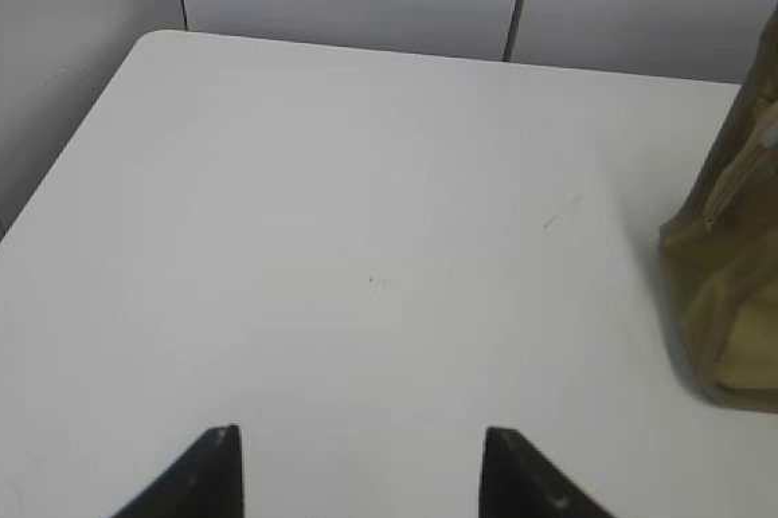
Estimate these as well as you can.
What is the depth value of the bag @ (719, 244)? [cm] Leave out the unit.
42.8

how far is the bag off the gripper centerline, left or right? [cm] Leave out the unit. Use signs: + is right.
+23.4

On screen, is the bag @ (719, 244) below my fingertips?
no

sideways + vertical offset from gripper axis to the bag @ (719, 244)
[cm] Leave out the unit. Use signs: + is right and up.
[+23.4, -4.8]

